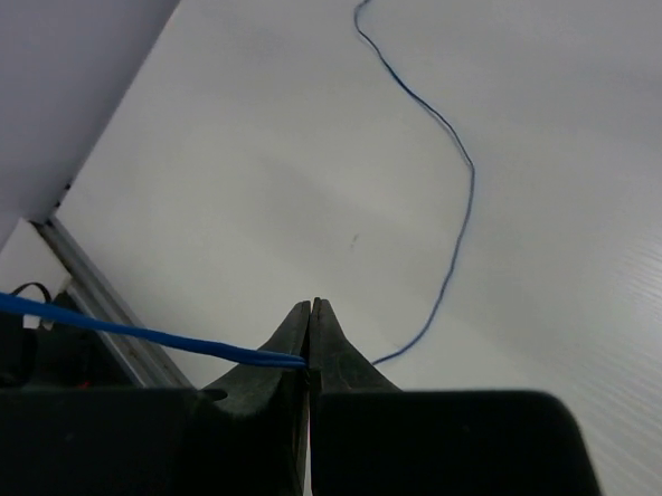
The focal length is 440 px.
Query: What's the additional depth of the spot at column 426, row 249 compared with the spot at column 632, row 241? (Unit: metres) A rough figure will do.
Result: 0.06
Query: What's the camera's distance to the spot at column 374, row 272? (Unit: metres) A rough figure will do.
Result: 0.34
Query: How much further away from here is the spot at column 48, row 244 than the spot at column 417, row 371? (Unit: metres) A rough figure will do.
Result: 0.30
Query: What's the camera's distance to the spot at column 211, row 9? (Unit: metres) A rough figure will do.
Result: 0.55
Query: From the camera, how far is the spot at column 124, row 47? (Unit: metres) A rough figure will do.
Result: 0.63
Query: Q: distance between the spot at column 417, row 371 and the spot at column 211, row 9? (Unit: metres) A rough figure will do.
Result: 0.50
